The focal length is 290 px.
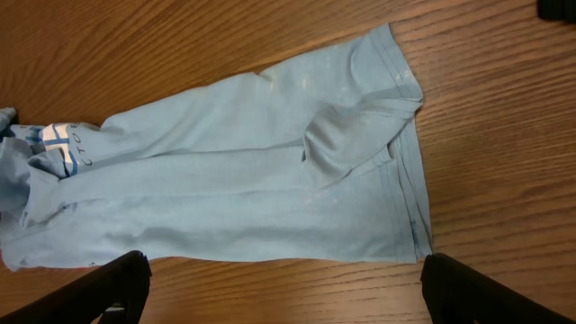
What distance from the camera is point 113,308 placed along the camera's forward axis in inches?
3.10

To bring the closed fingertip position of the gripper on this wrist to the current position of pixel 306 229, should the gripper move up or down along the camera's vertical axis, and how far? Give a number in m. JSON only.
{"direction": "down", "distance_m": 0.034}

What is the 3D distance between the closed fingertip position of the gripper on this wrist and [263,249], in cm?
22.4

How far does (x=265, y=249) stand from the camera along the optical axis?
0.308 metres

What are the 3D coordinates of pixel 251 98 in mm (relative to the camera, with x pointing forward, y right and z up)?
(297, -34, 63)

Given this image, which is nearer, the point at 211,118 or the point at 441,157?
the point at 441,157

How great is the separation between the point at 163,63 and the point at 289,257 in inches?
10.29

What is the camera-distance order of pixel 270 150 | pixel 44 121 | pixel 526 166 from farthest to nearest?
pixel 44 121
pixel 270 150
pixel 526 166

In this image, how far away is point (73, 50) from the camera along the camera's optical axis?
1.277 ft

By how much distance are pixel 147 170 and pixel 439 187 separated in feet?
1.035

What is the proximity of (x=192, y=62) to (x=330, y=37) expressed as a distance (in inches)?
6.12

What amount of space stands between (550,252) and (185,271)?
361 millimetres

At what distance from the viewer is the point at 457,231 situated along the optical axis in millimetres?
245

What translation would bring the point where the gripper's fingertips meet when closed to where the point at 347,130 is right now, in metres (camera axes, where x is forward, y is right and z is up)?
(0.173, 0.057, 0.063)

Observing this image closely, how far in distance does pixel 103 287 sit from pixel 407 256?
24.9cm

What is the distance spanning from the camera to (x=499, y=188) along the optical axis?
0.231 meters

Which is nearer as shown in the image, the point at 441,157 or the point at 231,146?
the point at 441,157

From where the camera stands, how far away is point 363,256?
0.888 feet

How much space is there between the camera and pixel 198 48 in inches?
12.50

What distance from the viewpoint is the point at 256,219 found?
1.028 feet

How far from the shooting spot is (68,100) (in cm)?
40.3

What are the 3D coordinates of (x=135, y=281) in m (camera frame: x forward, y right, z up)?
(0.087, -0.045, -0.036)

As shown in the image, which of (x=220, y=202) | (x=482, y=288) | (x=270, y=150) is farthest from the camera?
(x=220, y=202)

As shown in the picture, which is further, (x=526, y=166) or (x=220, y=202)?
(x=220, y=202)

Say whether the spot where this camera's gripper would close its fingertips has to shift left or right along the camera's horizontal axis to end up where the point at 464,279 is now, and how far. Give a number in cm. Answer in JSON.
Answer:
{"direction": "right", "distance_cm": 4.6}

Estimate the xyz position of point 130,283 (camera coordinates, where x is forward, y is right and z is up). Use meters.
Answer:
(0.084, -0.045, -0.035)

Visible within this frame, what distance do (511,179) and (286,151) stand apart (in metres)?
0.190
